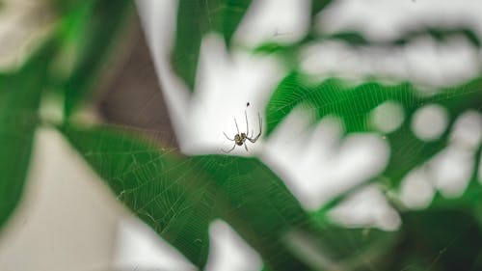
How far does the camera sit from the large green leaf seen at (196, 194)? 0.392 m
